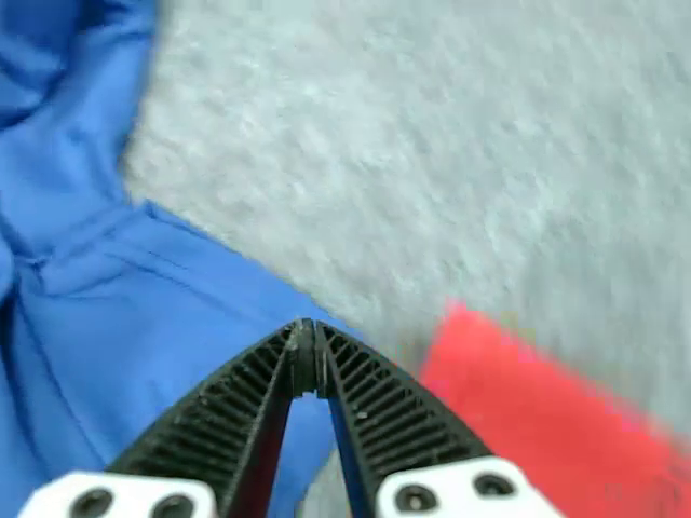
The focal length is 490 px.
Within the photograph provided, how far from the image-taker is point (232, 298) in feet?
0.566

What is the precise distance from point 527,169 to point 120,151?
0.517 ft

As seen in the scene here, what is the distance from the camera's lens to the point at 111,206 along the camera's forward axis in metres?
0.179

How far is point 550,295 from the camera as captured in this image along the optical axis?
0.178m

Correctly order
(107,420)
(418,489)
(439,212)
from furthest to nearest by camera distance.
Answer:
(439,212), (107,420), (418,489)

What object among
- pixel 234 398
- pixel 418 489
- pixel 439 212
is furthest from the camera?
pixel 439 212

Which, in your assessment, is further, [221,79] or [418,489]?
[221,79]

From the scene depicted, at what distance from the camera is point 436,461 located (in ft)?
0.267

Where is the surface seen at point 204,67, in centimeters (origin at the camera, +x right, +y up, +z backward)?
(-5.4, 7.8, -20.8)

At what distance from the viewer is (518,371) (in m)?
0.171

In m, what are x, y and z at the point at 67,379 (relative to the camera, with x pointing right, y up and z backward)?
(-0.086, -0.041, -0.160)

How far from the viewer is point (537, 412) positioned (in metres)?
0.168

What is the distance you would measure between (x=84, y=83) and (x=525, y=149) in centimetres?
17.2

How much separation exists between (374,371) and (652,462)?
12.4cm

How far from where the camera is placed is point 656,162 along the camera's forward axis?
0.629ft

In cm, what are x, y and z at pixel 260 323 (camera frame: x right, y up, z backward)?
(-2.5, -2.4, -16.9)

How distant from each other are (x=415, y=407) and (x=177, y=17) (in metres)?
0.193

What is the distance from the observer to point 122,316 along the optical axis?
0.549 feet

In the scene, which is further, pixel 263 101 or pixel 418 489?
pixel 263 101

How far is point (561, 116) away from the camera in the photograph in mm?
194

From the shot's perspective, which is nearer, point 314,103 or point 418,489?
point 418,489

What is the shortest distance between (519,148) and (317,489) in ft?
0.472
